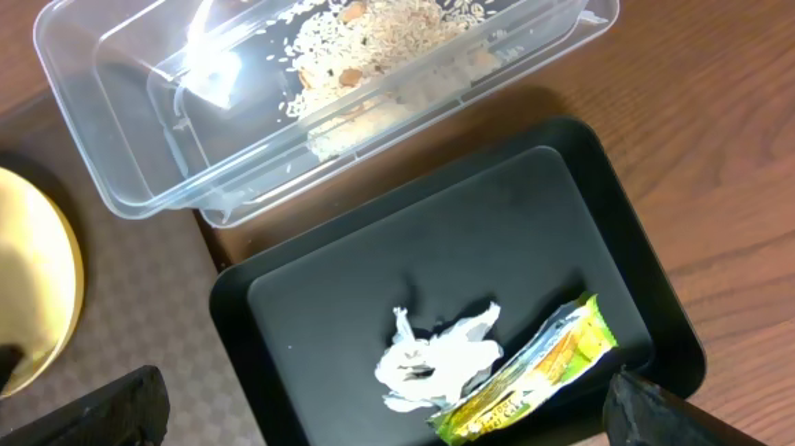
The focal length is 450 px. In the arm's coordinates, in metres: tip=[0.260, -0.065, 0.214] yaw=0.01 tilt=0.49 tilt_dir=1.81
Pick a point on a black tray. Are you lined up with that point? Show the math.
Black tray: at (511, 231)
Going straight down, the gripper lands at: (420, 310)
Error right in the picture ≈ 0.063 m
Error up in the picture ≈ 0.055 m
Picture right, in the arm's axes = (cos(yaw), sin(yaw)) = (cos(0.01), sin(0.01)) = (1.000, 0.010)
Picture up, in the arm's axes = (-sin(yaw), cos(yaw)) = (-0.010, 1.000)
Move = error right × picture right + error up × picture up = 0.063 × (1.000, 0.010) + 0.055 × (-0.010, 1.000) = (0.062, 0.056) m
New position = tip + move = (0.260, -0.065) + (0.062, 0.056) = (0.322, -0.009) m
Distance to move = √(0.062² + 0.056²) = 0.084 m
Lined up (within 0.02 m)? 0.084 ≥ 0.02, so no
